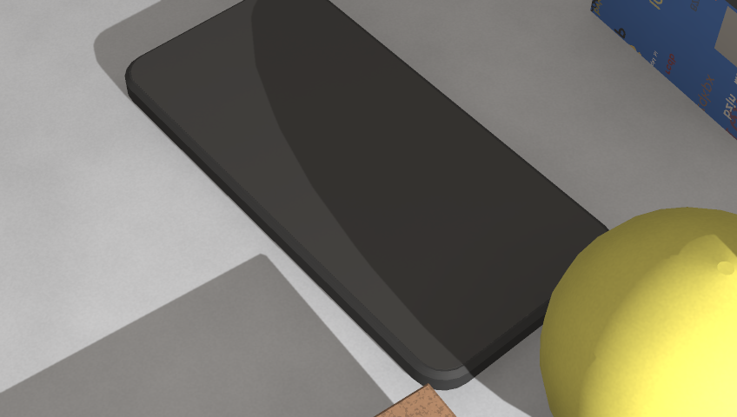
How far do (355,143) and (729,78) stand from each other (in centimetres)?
10.8

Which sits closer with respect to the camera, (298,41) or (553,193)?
(553,193)

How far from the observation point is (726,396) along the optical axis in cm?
24.5

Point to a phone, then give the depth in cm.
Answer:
(368, 181), 34.2 cm

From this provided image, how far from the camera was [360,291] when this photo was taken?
12.54 inches

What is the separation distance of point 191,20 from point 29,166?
0.073 metres

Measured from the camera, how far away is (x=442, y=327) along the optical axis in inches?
12.28

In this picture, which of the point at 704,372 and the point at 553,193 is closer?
the point at 704,372

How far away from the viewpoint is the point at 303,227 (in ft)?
1.087

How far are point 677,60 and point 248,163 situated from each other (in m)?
0.132

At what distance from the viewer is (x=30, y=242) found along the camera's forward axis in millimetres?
337

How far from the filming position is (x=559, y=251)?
32.7 centimetres

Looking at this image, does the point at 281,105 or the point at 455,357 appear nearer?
the point at 455,357

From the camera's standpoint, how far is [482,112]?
1.213 ft

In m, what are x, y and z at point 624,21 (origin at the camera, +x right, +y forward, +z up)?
(0.079, 0.384, 0.058)

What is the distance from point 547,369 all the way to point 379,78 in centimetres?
12.5

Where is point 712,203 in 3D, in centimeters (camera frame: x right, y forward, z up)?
(9.6, 34.9, 0.1)

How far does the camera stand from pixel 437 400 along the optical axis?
278mm
